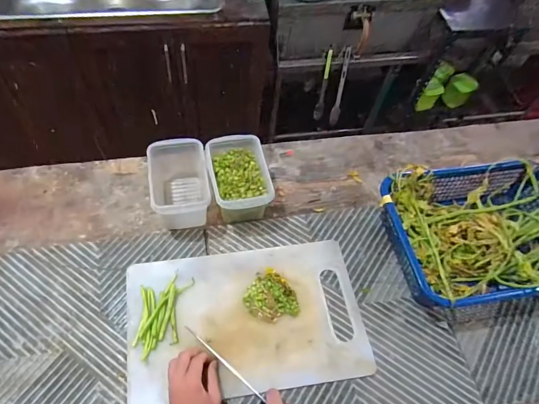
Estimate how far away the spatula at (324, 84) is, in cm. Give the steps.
Opposite edges: (332, 47), (316, 120)
Real size: about 28.3 cm
Size in pixels = sqrt((332 - 316)^2 + (120 - 47)^2) = 75 px
Focal length: about 360 px
Distance from the camera = focal length * real size / size in pixels = 360 * 28.3 / 75 = 135.8 cm
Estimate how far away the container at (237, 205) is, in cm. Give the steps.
Opposite edges: (229, 135), (250, 220)
Real size: about 17.0 cm
Size in pixels = sqrt((250 - 229)^2 + (220 - 135)^2) = 88 px
Distance from the camera = focal length * real size / size in pixels = 360 * 17.0 / 88 = 69.5 cm
